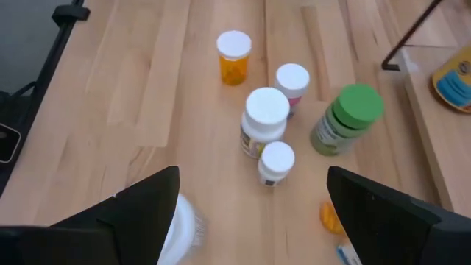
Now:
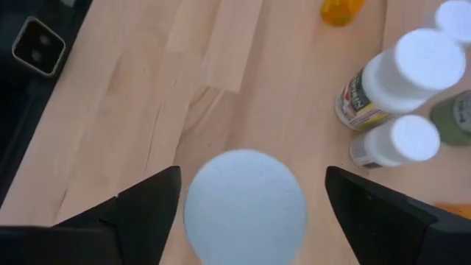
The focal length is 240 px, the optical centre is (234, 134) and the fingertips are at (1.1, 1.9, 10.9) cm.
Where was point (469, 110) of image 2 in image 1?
[322, 130]
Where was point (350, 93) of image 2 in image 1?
[241, 133]
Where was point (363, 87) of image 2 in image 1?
[243, 129]
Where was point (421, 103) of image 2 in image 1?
[280, 132]
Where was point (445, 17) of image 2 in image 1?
[282, 75]
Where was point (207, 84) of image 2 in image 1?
[142, 144]
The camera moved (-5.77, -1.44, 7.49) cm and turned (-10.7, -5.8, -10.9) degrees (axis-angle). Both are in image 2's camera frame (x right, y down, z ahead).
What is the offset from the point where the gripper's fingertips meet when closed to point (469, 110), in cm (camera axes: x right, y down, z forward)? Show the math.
Match in image 1: (322, 130)
Lens distortion: small
With the camera's turn undone = (322, 130) rotated by (10.7, 5.8, 10.9) degrees = (356, 104)
Disparity in x = 356 − 469 = -113 px
Pixels from centre = 356 − 234 = 122 px
Depth = (focal length × move right − pixels from centre × move ahead) ÷ disparity = (240 × (-5.77) − 122 × 7.49) ÷ (-113) = (-1384.8 − 913.78) ÷ (-113) = -2298.58 ÷ (-113) = 20.3 cm
Right of the camera ≈ 20.1 cm
Down from the camera ≈ -2.0 cm
Offset = (right, down, depth) − fingertips = (20.1, -2.0, 20.3) − (1.1, 1.9, 10.9) = (19.0, -3.9, 9.4) cm
Would the fingertips close on that exact spot? no
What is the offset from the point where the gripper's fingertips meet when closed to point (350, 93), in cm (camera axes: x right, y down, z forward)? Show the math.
Match in image 1: (241, 133)
Lens distortion: small
With the camera's turn undone = (241, 133) rotated by (10.7, 5.8, 10.9) degrees = (270, 91)
Disparity in x = 270 − 350 = -80 px
Pixels from centre = 270 − 234 = 36 px
Depth = (focal length × move right − pixels from centre × move ahead) ÷ disparity = (240 × (-5.77) − 36 × 7.49) ÷ (-80) = (-1384.8 − 269.64) ÷ (-80) = -1654.44 ÷ (-80) = 20.7 cm
Right of the camera ≈ 10.1 cm
Down from the camera ≈ -3.6 cm
Offset = (right, down, depth) − fingertips = (10.1, -3.6, 20.7) − (1.1, 1.9, 10.9) = (9.0, -5.5, 9.8) cm
Would the fingertips close on that exact spot? no
